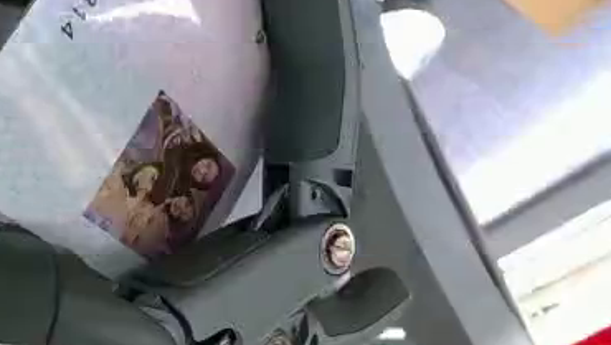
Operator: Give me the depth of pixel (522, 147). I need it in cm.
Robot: 276.1 cm
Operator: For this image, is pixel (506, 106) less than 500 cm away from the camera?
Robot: yes
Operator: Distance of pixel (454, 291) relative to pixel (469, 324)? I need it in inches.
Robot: 2.3 in
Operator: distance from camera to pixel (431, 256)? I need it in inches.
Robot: 46.0 in
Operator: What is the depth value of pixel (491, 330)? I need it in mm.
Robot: 1165 mm
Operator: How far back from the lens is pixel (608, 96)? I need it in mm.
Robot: 2627 mm
